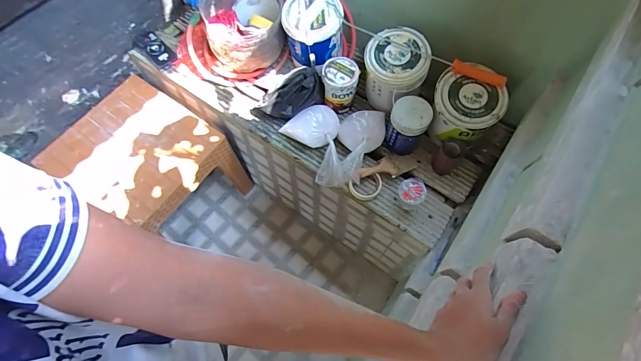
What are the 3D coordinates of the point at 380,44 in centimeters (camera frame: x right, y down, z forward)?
(17.3, -39.1, 102.9)

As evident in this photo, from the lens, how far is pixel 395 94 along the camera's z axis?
104.6 cm

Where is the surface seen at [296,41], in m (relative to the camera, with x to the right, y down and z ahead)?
(-0.077, -0.439, 1.125)

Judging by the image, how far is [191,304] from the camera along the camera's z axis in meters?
0.29

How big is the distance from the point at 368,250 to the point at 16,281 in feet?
4.11

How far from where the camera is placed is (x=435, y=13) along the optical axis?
109.4 cm

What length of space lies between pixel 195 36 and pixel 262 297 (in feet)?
3.65

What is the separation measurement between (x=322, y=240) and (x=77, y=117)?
1.01 meters

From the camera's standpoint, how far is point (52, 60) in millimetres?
1026

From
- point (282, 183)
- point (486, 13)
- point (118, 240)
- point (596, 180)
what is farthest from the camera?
point (282, 183)

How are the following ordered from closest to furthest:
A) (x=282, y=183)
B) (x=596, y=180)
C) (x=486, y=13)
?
(x=596, y=180) < (x=486, y=13) < (x=282, y=183)

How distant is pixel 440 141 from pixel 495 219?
38.3 cm

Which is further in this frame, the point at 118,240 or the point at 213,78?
the point at 213,78

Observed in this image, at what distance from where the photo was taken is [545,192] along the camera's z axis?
479mm

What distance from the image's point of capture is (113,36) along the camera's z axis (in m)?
1.13

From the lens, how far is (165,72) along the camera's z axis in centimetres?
119.1

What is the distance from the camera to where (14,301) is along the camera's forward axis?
0.23 metres

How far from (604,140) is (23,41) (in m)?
1.29

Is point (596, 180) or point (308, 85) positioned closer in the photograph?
point (596, 180)

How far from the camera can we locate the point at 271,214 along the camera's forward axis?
1.61 meters

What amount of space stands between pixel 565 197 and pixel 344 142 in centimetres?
68.7

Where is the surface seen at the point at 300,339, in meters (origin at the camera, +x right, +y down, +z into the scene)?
(-0.018, 0.148, 0.333)

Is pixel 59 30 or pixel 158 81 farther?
pixel 158 81
